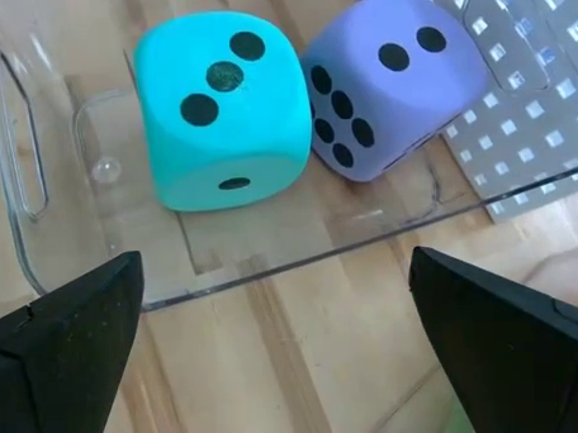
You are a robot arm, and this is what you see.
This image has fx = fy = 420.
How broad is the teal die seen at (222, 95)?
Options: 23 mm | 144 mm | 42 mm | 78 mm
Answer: 78 mm
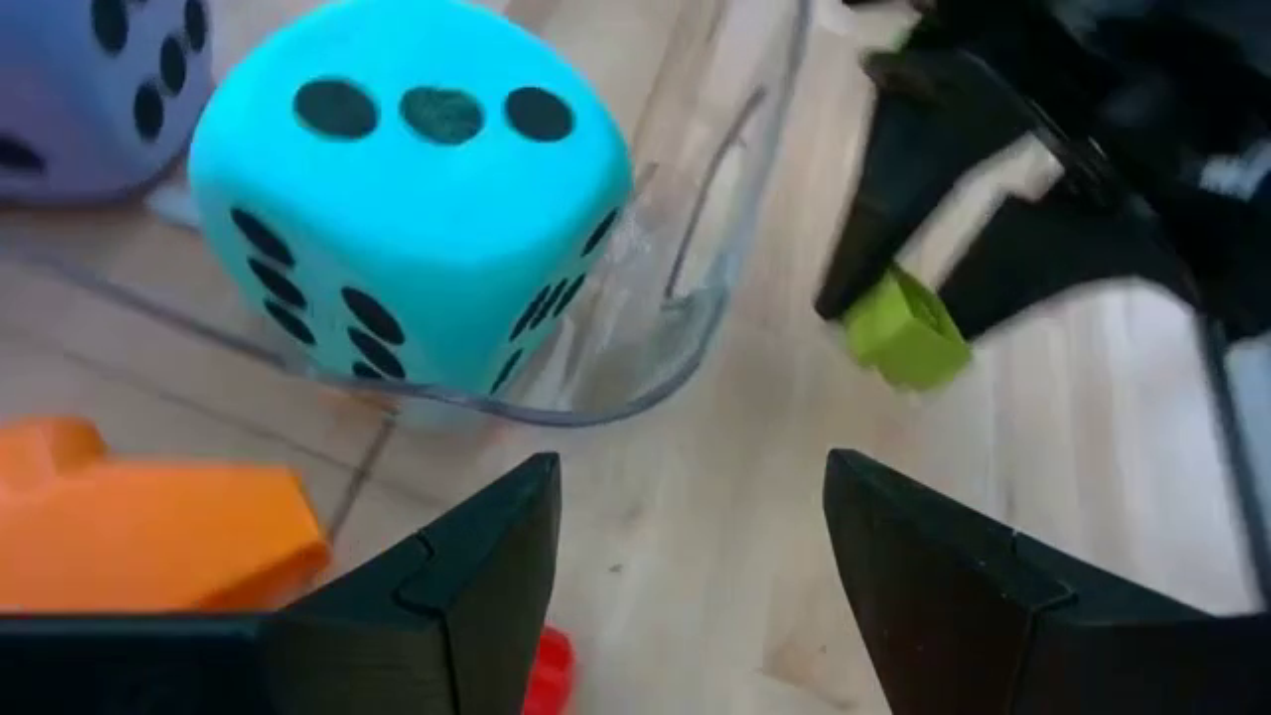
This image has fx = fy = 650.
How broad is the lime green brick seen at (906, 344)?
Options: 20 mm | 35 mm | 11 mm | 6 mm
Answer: 35 mm
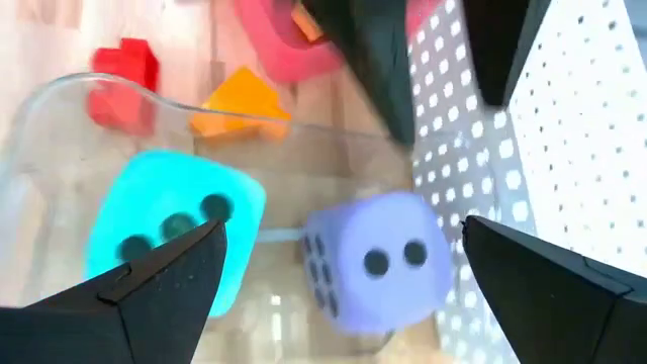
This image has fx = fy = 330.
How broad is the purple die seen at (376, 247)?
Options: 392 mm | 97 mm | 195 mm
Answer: 97 mm
